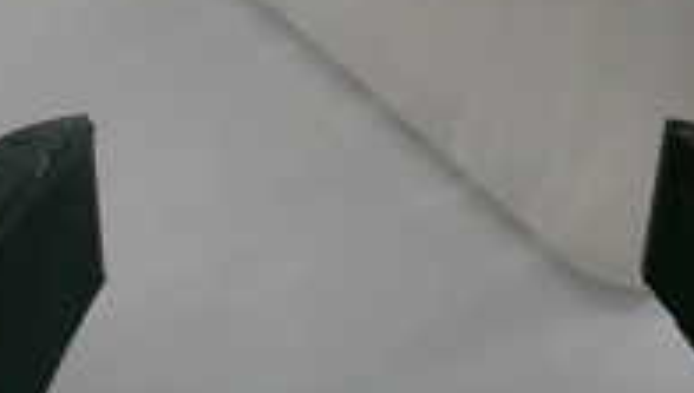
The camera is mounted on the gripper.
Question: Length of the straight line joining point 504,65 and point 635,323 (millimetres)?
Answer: 71mm.

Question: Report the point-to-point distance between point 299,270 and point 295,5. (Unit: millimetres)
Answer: 98mm.

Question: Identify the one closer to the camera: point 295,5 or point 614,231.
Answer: Point 614,231.

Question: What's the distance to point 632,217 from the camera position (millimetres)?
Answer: 181mm.

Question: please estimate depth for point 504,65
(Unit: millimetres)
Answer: 183mm.

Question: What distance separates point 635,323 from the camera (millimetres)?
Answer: 196mm.

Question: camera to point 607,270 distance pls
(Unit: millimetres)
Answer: 197mm.

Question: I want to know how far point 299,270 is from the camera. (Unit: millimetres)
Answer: 198mm.

